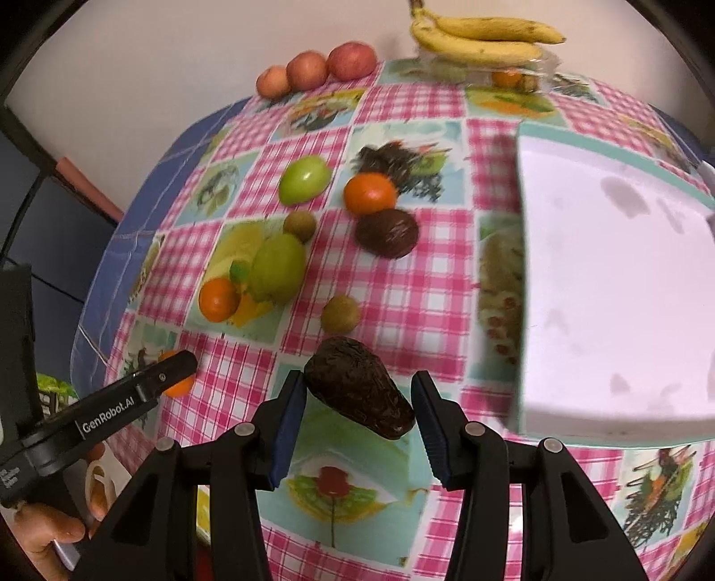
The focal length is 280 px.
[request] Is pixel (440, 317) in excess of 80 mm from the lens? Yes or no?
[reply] Yes
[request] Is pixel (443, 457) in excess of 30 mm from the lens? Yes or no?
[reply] Yes
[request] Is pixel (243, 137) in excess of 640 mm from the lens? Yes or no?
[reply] No
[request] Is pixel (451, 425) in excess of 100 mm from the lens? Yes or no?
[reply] No
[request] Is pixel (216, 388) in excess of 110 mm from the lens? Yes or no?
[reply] Yes
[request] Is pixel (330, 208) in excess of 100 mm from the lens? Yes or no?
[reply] Yes
